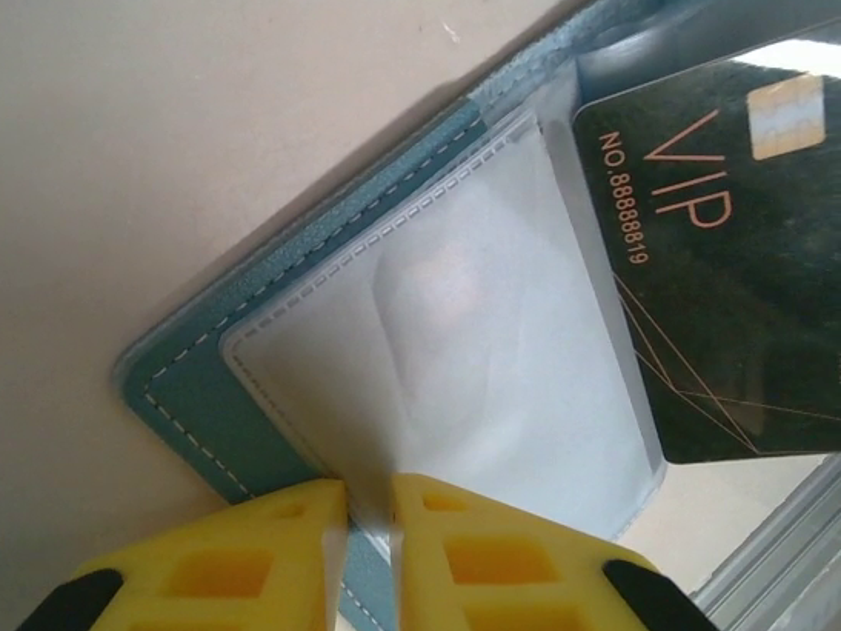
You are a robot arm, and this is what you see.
<question>If only the right half of the picture were blacked out, would the card at pixel column 712, row 162 be mostly blacked out too?</question>
<answer>yes</answer>
<question>If the wrist rolled 180 degrees so the camera is upside down, would the card at pixel column 712, row 162 show up to the left or right of the teal wallet at pixel column 360, row 351?</question>
<answer>left</answer>
